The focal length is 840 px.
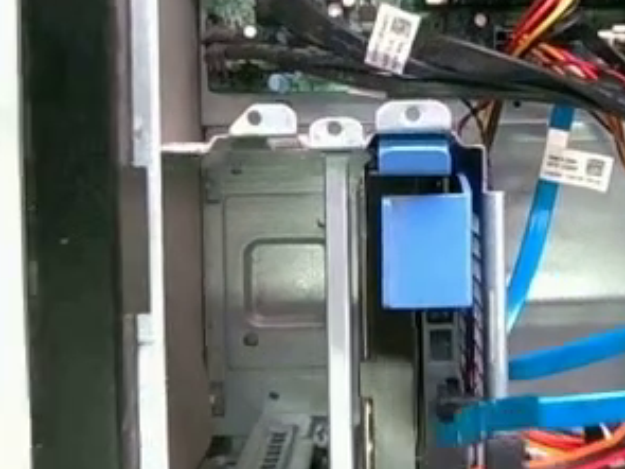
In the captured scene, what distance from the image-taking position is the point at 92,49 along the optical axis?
17.9 cm

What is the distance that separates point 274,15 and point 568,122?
0.352 feet

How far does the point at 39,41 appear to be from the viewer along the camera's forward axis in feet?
0.587

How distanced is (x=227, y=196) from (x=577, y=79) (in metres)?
0.153

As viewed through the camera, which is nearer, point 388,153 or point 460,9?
point 388,153

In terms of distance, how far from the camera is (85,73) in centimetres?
17.9

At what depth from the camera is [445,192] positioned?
0.646 ft

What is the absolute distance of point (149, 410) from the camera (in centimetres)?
19.3

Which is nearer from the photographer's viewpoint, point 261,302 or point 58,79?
point 58,79

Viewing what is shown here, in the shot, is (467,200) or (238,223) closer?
(467,200)

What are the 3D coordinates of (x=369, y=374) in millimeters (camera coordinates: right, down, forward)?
(14, 33, 203)

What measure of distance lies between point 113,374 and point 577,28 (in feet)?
0.646

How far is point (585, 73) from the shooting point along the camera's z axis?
0.272 metres

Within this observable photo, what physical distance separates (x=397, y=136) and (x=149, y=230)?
5.8 centimetres

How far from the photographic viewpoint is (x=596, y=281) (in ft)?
1.137

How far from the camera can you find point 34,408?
0.187 m

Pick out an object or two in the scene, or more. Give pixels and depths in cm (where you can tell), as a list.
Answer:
- blue wire (602, 408)
- disk (429, 247): 19.4 cm

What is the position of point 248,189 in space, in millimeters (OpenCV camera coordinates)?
(-25, -19, 351)
